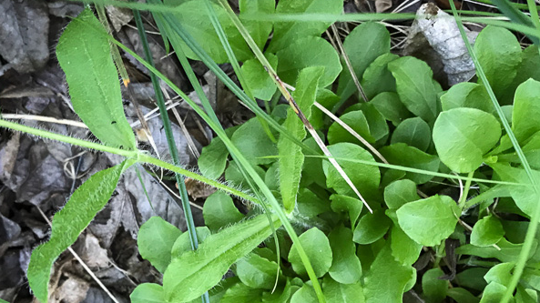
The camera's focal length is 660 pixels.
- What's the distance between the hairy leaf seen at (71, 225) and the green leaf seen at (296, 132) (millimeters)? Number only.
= 79
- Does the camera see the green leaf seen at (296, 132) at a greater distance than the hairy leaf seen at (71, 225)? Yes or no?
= Yes
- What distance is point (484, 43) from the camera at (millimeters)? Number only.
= 246
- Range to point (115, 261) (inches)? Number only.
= 12.4
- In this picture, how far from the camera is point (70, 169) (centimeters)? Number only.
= 31.8
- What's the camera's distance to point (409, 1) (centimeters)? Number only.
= 29.8
